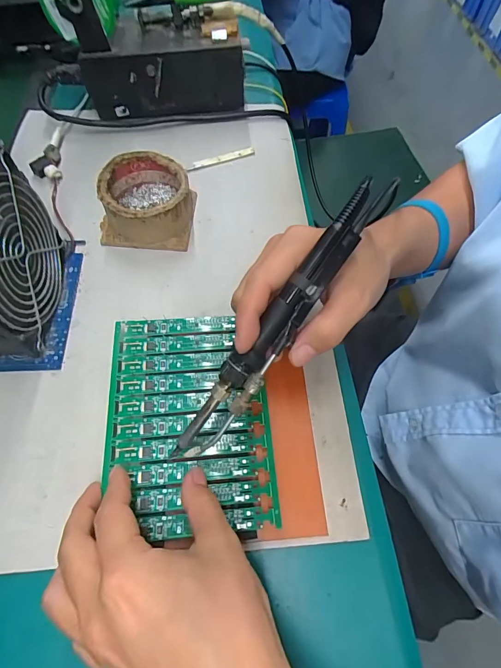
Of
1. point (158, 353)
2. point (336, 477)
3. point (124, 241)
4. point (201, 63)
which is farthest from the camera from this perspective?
point (201, 63)

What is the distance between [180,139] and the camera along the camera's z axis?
448 millimetres

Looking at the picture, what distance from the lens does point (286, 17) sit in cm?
85.3

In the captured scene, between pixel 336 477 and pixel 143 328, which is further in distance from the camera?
pixel 143 328

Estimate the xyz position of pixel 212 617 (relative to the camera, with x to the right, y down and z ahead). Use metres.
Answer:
(-0.017, 0.129, 0.164)

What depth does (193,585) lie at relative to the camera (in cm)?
17.2

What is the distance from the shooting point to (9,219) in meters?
0.262

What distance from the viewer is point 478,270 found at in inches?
11.79

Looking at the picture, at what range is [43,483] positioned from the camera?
0.860 feet

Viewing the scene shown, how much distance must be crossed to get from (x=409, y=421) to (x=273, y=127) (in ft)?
1.228

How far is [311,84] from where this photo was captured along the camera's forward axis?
36.54 inches

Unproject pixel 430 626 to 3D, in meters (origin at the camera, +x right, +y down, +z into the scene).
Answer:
(0.205, 0.332, 0.410)

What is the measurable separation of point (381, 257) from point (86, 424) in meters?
0.256

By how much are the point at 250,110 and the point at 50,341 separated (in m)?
0.353

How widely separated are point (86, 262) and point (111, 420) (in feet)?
0.535

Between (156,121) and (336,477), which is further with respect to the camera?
(156,121)

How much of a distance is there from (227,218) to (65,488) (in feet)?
0.926

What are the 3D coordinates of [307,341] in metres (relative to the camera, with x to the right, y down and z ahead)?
(0.036, 0.005, 0.231)

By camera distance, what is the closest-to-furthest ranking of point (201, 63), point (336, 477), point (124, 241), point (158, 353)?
point (336, 477) < point (158, 353) < point (124, 241) < point (201, 63)

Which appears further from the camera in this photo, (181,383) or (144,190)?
(144,190)

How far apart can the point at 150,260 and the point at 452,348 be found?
29.7 cm

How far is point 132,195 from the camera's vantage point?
38.4 cm

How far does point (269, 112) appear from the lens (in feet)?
1.463
